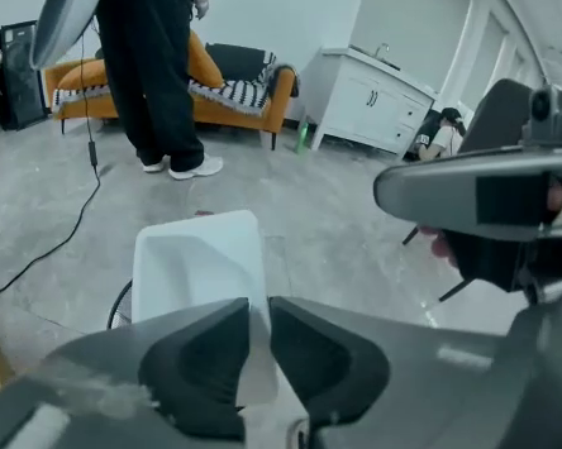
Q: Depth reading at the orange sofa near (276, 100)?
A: 0.956 meters
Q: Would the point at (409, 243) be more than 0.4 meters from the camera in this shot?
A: yes
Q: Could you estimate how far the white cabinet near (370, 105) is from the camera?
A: 1.217 meters
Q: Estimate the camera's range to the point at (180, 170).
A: 0.757 meters
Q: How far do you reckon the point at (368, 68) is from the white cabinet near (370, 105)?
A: 0.269 meters
